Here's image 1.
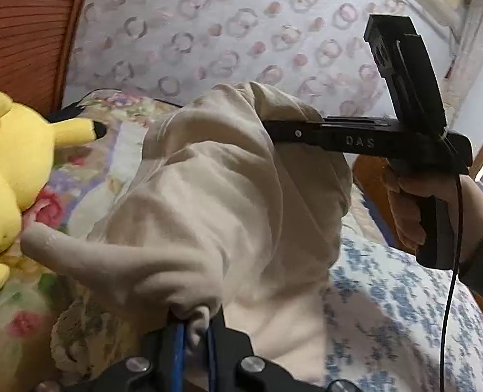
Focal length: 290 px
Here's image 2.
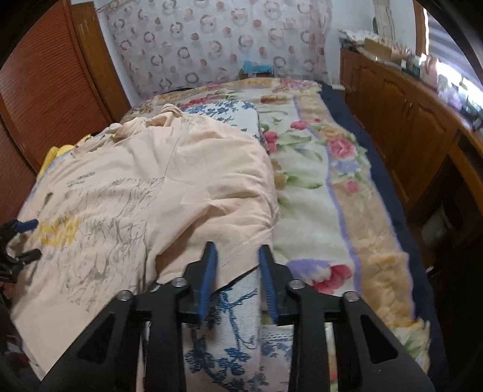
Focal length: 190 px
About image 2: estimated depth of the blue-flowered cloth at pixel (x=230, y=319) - 10 cm.
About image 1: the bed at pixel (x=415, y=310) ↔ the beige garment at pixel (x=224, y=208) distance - 31 cm.
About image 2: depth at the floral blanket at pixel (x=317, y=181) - 50 cm.
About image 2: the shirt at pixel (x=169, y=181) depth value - 18 cm.
